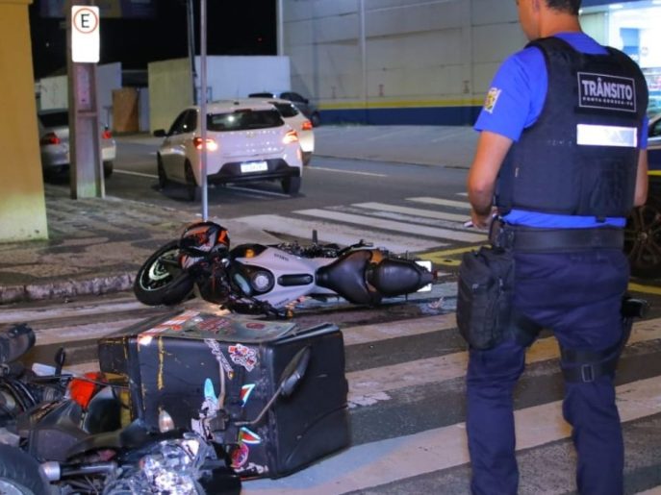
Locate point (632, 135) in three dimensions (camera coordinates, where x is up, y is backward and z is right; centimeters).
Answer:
(41, -372, 109)

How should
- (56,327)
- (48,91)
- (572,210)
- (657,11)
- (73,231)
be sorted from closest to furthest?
1. (572,210)
2. (56,327)
3. (73,231)
4. (657,11)
5. (48,91)

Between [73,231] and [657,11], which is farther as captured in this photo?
[657,11]

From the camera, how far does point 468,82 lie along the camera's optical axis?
1473 inches

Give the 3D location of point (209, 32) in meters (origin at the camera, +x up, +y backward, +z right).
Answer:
(12.73, -61.58, -7.15)

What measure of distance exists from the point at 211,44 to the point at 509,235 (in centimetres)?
6089

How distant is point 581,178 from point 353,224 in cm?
1081

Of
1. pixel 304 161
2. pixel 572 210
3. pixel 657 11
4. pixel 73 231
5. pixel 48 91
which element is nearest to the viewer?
pixel 572 210

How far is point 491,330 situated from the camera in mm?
3562

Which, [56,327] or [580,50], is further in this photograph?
[56,327]

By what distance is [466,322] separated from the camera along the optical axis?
11.8ft

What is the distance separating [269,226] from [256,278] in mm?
6440

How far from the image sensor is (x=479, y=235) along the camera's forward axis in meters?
13.2

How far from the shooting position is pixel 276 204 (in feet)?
55.5

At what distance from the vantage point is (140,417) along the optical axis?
4.40 m

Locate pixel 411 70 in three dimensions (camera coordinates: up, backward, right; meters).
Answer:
(6.85, -40.04, 3.13)

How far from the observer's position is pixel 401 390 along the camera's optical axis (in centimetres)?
622

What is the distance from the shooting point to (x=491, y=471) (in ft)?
12.2

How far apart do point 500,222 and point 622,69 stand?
71cm

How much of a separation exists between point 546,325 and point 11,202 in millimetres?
9580

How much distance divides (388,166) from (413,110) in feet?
51.9

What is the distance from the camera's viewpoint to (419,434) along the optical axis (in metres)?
5.40
